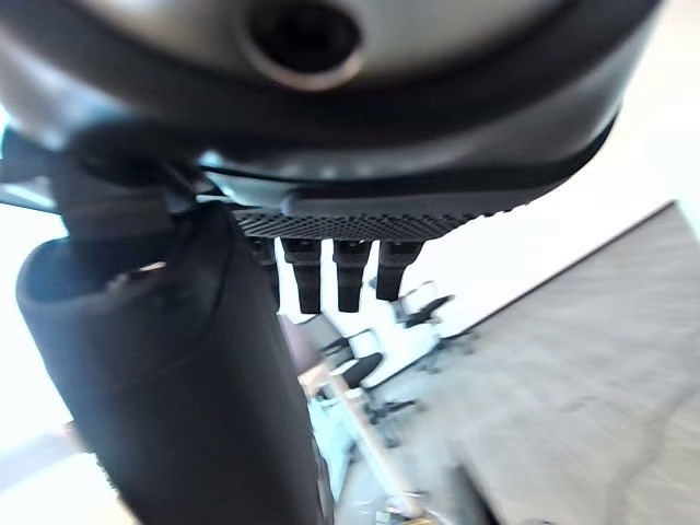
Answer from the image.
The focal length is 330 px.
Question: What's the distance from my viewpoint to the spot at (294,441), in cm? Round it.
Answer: 7

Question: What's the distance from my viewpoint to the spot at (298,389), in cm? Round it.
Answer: 7

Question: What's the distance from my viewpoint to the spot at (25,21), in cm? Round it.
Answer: 4

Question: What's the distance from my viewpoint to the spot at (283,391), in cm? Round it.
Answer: 7

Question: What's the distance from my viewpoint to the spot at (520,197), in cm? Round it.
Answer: 6

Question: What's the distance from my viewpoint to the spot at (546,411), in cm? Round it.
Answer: 127

